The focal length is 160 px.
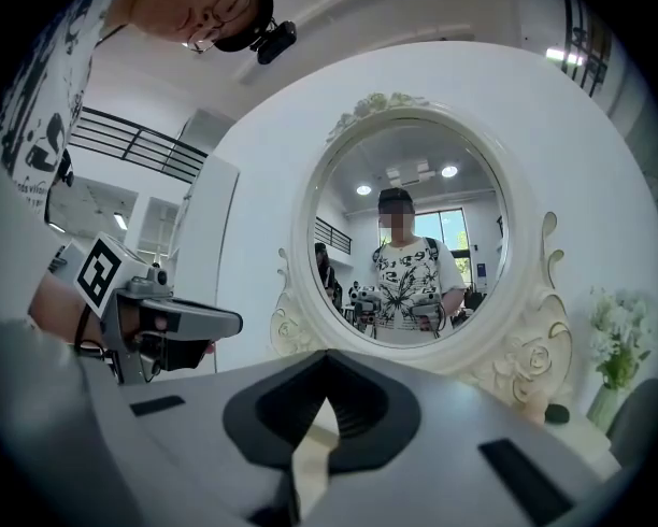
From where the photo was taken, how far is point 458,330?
0.21 metres

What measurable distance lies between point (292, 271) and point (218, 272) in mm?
769

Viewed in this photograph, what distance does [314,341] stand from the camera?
0.35m

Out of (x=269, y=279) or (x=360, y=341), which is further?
(x=269, y=279)

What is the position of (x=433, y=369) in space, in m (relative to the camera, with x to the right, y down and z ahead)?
(0.167, 0.167, 0.205)

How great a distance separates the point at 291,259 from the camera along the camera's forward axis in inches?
16.79

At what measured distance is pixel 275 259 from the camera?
48.8 centimetres

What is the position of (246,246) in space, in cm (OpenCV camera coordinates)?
(-34.3, -7.1, 63.2)

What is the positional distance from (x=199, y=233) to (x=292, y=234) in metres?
0.80

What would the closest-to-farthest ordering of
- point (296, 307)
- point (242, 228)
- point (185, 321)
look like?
point (185, 321) → point (296, 307) → point (242, 228)

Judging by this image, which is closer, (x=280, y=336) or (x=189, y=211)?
(x=280, y=336)

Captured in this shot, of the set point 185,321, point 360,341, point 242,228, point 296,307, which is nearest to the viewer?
point 185,321

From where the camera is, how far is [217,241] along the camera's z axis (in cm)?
91.2

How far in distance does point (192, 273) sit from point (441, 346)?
1.14 m

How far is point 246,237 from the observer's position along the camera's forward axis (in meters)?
0.65

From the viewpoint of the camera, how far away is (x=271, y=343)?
0.42 metres

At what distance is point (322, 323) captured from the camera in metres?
0.34

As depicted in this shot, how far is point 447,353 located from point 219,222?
1.23 meters

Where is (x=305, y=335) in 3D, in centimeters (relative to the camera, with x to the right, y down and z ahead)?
(-5.5, 17.1, 36.6)

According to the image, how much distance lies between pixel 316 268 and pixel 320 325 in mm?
143

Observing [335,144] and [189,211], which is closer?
[335,144]

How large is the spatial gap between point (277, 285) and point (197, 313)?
1.094ft

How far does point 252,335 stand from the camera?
509 mm
